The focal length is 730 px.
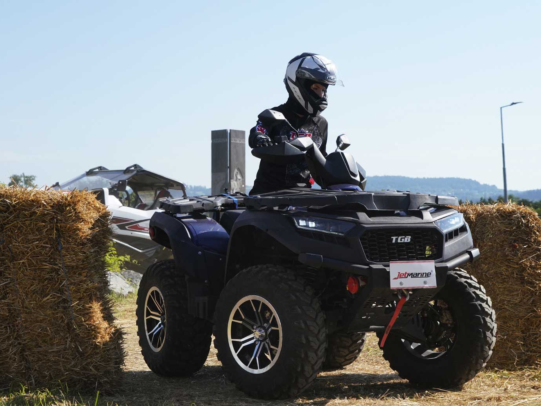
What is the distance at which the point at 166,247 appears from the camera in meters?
5.80

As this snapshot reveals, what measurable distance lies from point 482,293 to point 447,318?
1.08 feet

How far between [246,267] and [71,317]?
50.3 inches

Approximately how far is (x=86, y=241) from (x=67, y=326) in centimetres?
61

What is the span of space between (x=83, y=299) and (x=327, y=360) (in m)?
2.10

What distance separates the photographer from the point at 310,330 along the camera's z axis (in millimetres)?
4322

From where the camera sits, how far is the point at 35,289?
5.21 meters

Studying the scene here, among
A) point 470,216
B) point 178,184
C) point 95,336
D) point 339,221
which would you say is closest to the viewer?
point 339,221

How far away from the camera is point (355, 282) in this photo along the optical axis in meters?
4.44

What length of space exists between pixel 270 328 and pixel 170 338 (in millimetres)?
1284

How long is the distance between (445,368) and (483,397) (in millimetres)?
340

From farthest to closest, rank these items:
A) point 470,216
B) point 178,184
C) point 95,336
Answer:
point 178,184, point 470,216, point 95,336

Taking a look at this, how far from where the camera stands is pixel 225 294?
4849 millimetres

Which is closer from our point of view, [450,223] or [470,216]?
[450,223]

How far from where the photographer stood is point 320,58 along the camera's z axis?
5.62 metres

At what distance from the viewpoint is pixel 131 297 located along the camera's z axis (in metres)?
13.1

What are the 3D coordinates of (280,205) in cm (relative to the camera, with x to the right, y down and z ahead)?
(6, 2, 472)

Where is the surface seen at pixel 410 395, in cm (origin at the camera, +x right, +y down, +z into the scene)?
(96, 132, 500)

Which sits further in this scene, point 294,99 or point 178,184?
point 178,184

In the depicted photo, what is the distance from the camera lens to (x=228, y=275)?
206 inches

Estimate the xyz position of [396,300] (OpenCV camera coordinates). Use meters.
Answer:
(0.79, 0.61, 4.55)

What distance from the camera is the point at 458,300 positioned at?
5067 mm

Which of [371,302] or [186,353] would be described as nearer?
[371,302]
